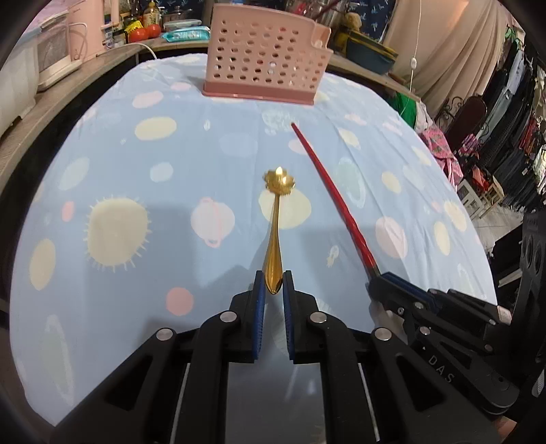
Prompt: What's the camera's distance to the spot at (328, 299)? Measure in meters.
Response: It's about 0.145 meters away.

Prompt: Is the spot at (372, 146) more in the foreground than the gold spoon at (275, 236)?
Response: No.

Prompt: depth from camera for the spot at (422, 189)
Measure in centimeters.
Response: It's 25.7 centimeters away.

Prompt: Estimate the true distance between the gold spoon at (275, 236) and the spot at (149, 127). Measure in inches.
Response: About 7.8 inches, straight-line.

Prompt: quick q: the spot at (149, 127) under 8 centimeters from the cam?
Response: No.

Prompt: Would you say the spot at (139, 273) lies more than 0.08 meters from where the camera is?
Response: Yes.

